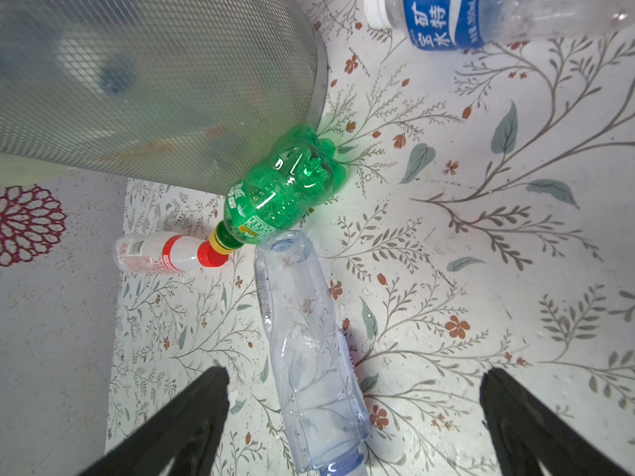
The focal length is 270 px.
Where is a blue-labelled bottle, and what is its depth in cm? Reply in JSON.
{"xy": [443, 23], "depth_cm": 16.4}
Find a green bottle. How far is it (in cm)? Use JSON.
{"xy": [292, 182], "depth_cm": 21.9}
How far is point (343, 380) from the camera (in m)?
0.188
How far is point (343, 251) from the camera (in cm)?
23.7
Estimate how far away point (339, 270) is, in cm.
23.7
